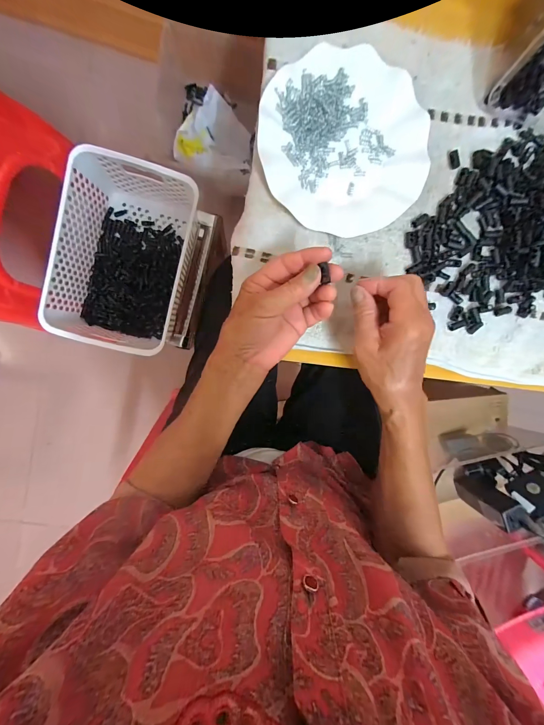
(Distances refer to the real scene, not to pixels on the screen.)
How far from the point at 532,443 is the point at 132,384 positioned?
3.351 feet

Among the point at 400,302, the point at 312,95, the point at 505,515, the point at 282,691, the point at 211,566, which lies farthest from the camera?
the point at 505,515

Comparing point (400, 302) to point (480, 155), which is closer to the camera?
point (400, 302)

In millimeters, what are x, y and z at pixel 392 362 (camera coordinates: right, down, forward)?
(110, 0, 258)

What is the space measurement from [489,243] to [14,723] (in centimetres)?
53.0

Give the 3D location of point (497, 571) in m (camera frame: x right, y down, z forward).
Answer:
(0.809, 0.752, 1.023)

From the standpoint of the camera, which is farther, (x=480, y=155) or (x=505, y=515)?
(x=505, y=515)

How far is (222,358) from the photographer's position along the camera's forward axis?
274 millimetres

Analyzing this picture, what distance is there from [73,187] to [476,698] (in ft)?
2.431

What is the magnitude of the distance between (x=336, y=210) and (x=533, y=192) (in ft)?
0.772

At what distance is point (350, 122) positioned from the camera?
319 mm

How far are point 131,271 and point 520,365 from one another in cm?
65.5

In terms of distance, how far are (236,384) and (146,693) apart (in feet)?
0.675

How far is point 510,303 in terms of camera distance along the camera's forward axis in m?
0.361

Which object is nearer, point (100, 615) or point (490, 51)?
point (100, 615)

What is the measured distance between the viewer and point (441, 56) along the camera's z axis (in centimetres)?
32.7

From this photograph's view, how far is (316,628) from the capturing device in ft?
0.603

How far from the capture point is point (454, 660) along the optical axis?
0.631 ft

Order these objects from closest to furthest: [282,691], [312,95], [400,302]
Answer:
[282,691] < [400,302] < [312,95]

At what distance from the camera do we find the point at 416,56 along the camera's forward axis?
0.323 m

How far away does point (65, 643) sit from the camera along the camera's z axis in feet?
0.478

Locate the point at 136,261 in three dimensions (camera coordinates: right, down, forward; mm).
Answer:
(-267, -199, 562)

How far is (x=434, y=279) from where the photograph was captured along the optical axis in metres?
0.346
